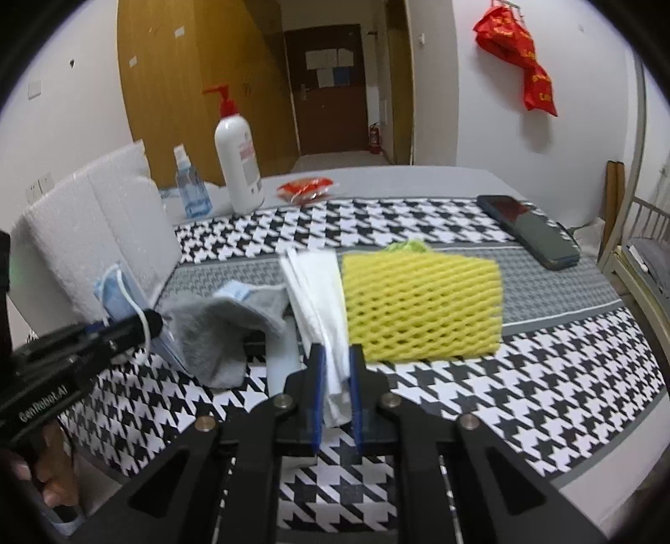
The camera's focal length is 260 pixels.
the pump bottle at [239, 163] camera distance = 30.3 cm
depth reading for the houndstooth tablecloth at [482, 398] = 13.1 cm
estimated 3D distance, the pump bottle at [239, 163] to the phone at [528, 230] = 38.4 cm
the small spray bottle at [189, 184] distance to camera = 34.7 cm
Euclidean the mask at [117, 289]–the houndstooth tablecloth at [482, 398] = 23.1 cm
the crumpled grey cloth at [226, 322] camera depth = 15.3 cm
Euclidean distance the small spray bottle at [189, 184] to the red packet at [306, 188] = 20.0 cm
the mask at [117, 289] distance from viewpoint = 11.0 cm
